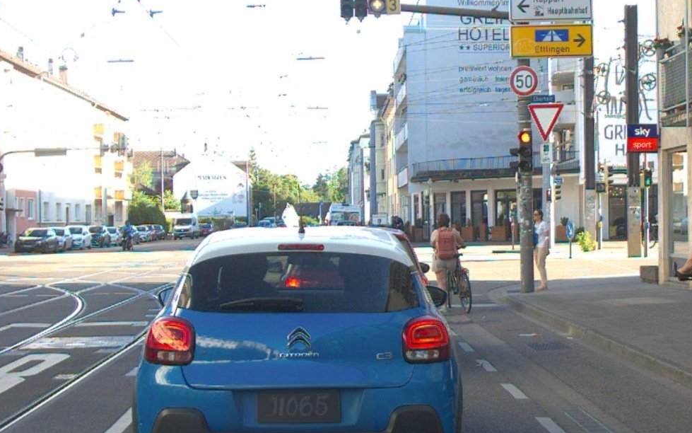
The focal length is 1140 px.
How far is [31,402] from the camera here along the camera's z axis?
33.2ft

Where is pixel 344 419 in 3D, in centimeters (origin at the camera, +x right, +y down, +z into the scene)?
(-1, 93, 549)

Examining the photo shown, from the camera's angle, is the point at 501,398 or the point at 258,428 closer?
the point at 258,428

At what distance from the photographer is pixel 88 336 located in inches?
610

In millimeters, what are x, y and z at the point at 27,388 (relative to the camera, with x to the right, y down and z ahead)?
(-2960, 1530, 10894)

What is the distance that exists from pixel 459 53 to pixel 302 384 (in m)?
69.6

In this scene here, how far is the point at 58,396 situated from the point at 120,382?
118 centimetres

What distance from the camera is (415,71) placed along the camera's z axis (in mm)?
74064

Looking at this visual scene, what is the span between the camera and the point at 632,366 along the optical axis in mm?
11919

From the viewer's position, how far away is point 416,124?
74.1 m

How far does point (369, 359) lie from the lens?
559 centimetres

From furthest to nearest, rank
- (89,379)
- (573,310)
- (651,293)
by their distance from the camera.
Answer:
(651,293)
(573,310)
(89,379)

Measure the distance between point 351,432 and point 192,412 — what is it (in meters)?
0.76

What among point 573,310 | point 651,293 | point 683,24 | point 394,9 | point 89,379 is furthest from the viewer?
point 394,9

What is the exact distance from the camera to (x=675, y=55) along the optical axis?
20732 millimetres

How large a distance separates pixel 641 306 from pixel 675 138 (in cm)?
589

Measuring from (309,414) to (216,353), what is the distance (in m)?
0.54

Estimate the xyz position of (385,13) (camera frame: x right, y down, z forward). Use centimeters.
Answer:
(81, -391, 2305)

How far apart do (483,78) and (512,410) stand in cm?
6571

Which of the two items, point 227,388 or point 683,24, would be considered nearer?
point 227,388

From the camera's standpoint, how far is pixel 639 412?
9114 mm

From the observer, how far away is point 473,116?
242 feet

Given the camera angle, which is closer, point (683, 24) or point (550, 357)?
point (550, 357)
